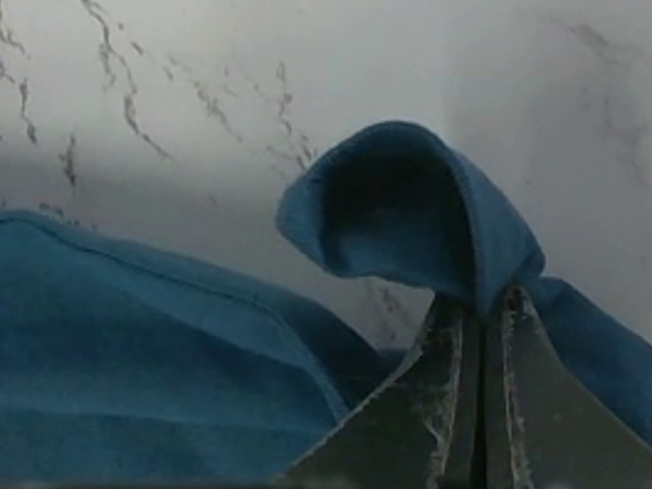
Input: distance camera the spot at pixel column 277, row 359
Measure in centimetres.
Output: roughly 19.4 centimetres
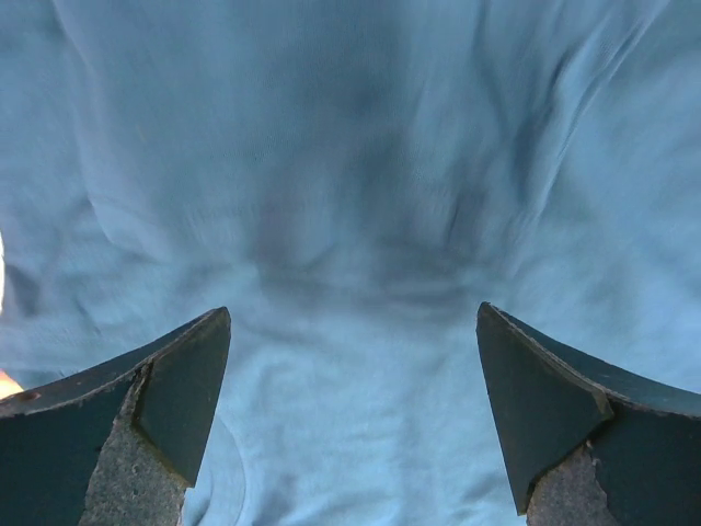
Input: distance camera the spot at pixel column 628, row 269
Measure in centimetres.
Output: roughly 14.9 centimetres
